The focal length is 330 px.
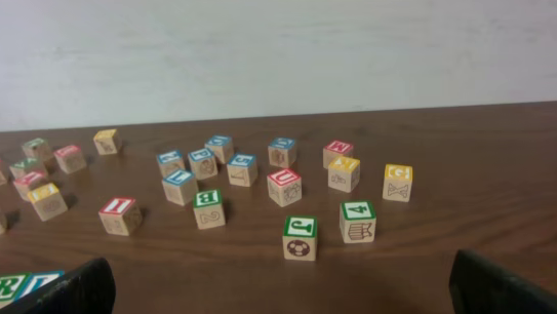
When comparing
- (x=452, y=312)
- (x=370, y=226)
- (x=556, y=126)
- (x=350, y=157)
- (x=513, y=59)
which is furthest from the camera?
(x=513, y=59)

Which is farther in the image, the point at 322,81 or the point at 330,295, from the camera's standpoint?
the point at 322,81

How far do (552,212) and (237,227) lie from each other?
1.110 ft

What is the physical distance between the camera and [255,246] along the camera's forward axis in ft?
1.114

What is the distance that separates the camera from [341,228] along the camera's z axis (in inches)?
13.58

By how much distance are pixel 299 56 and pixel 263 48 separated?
2.49 inches

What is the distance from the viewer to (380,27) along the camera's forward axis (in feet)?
1.815

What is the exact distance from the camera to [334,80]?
23.54 inches

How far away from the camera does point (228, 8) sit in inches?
21.46

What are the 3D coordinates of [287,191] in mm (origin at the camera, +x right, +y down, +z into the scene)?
(11, 40, 386)

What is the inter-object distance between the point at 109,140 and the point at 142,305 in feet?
1.068

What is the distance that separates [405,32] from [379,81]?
0.089 m

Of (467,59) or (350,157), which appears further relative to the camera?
(467,59)

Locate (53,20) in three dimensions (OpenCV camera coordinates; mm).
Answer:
(-381, -232, 560)

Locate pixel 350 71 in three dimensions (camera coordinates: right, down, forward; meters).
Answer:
(0.126, -0.150, 0.589)

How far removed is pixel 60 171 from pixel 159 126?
184 mm

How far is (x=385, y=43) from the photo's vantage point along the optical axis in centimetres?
56.6

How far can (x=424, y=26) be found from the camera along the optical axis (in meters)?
0.551

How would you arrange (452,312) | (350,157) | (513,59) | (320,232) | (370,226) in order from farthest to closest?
(513,59) → (350,157) → (320,232) → (370,226) → (452,312)

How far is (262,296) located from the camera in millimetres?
289

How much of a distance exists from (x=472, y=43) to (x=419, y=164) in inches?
10.44

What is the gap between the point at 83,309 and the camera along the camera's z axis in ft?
0.251

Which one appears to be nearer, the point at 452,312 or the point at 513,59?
the point at 452,312
